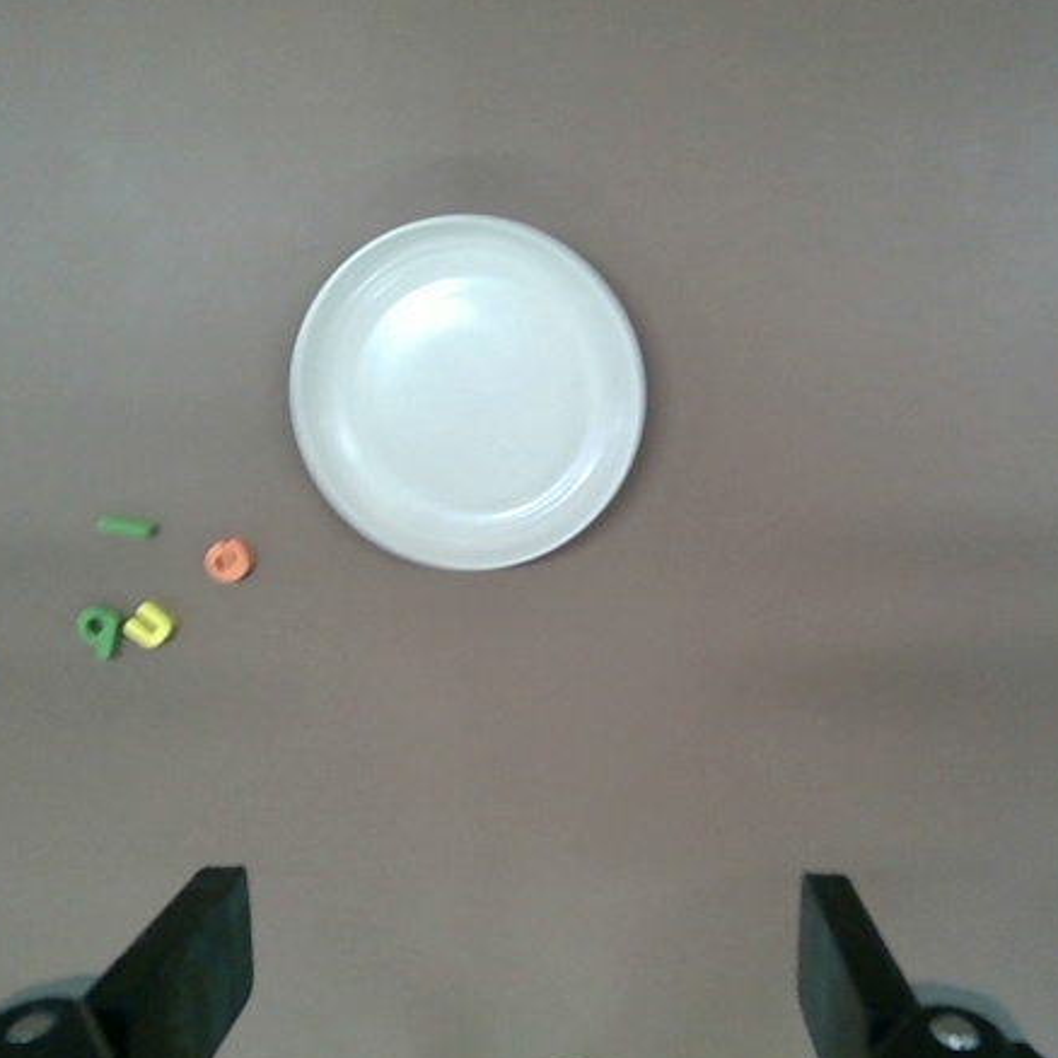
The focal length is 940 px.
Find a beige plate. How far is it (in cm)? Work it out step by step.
Pixel: (469, 392)
Edges: (288, 393), (646, 393)
Apparent size = 646 - 288 = 358 px
Real size ≈ 20.2 cm
Distance = focal length × real size / apparent size = 940 × 20.2 / 358 = 53.0 cm
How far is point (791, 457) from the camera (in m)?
0.56
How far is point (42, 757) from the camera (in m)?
0.61
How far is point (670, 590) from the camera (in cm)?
57.6
